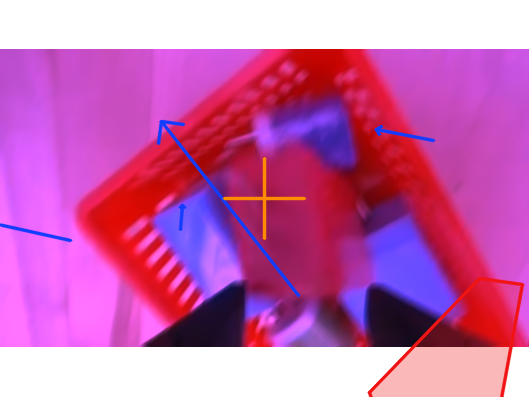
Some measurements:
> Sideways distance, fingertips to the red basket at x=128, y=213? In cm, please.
The left/right gap between the gripper fingers and the red basket at x=128, y=213 measures 6.5 cm to the left.
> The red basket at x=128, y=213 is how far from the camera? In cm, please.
The depth of the red basket at x=128, y=213 is 14.7 cm.
